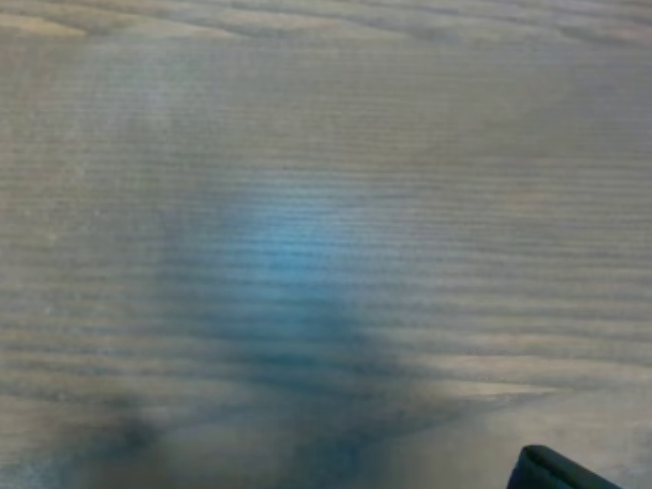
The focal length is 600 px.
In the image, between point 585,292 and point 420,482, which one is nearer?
point 420,482

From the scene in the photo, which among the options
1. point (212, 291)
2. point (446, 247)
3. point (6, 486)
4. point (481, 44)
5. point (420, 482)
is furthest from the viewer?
point (481, 44)

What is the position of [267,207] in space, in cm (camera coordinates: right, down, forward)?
(-2.4, -1.5, 23.6)

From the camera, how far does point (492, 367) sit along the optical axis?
0.22 m

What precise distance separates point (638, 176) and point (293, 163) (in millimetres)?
151

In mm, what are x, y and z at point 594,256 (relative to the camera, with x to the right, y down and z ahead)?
(104, 5, 253)

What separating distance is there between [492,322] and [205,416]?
0.11 m

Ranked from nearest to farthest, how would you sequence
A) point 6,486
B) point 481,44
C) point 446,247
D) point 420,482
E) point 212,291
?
point 6,486 < point 420,482 < point 212,291 < point 446,247 < point 481,44

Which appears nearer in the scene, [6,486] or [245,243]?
[6,486]

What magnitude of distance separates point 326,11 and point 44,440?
0.24 metres

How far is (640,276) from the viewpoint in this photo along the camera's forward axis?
0.25m

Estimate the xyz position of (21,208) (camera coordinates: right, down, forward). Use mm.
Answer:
(-117, -14, 214)

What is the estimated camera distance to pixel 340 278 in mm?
225

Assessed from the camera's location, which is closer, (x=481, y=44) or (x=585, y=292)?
(x=585, y=292)

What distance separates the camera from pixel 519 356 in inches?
8.74

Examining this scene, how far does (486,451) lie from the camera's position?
201 millimetres

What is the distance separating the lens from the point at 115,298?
0.665ft

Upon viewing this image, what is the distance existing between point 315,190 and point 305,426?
96 mm

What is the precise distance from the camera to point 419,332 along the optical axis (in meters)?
0.22

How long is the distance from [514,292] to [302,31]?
159 mm

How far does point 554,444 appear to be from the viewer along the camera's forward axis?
20.7 cm

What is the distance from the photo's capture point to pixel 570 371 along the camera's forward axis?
0.22 meters

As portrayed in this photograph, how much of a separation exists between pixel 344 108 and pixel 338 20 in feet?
0.20
